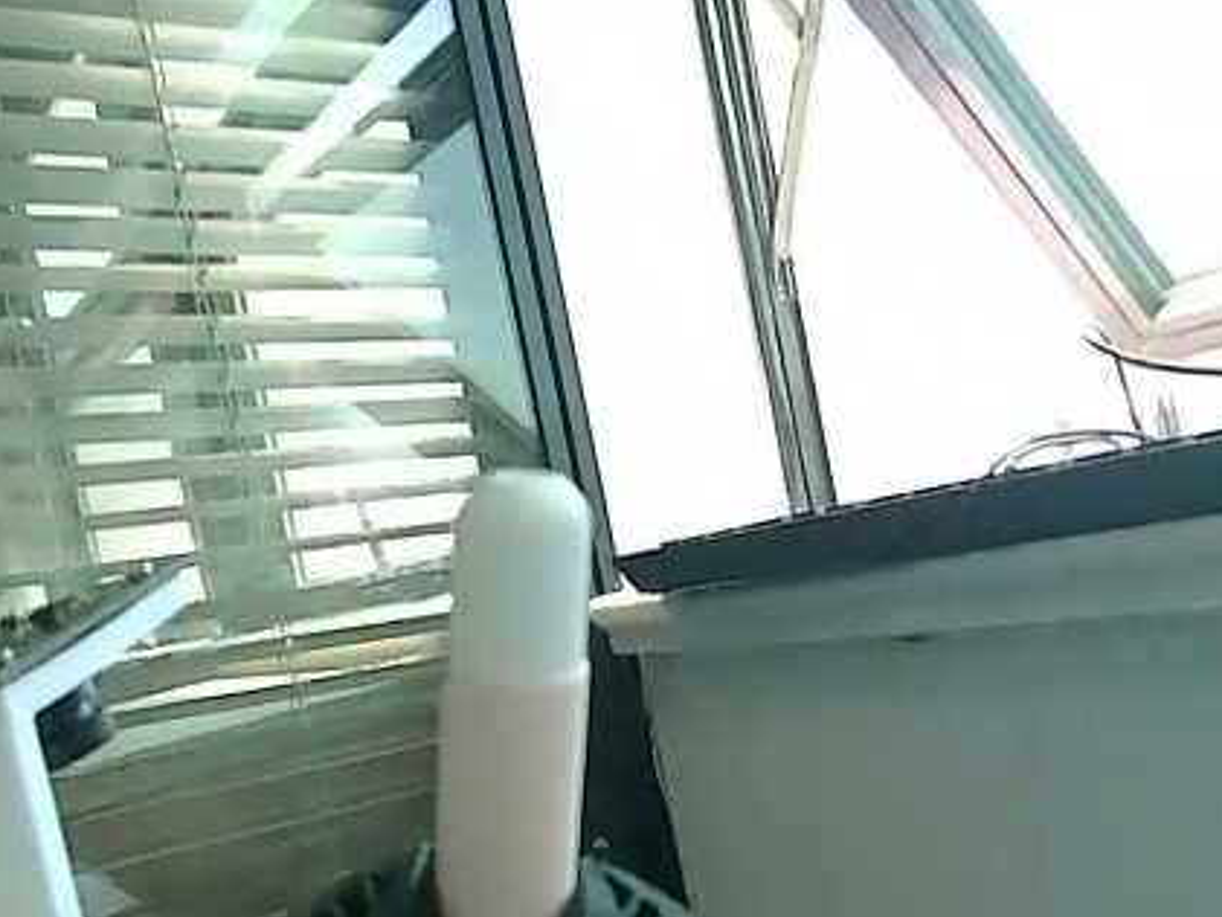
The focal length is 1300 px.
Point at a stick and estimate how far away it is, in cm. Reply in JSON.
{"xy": [518, 703], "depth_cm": 10.9}
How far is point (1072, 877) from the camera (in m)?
0.535
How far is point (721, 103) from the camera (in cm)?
83.8
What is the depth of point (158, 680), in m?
0.651
